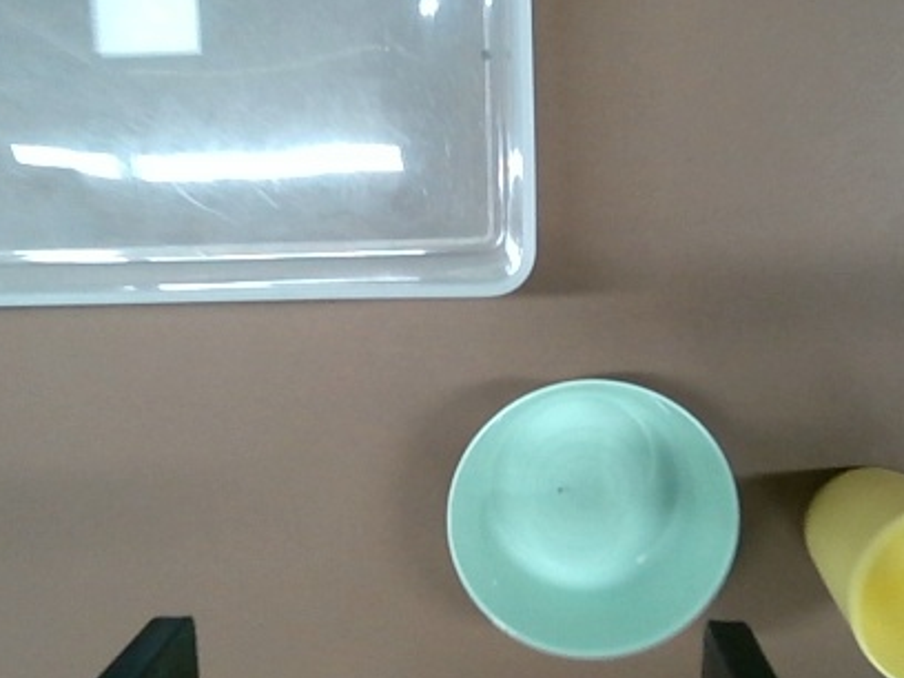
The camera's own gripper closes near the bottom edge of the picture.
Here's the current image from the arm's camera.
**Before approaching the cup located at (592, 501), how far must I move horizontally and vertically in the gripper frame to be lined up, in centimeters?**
right 5.1, down 2.9

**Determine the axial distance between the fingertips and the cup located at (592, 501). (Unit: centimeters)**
22.8

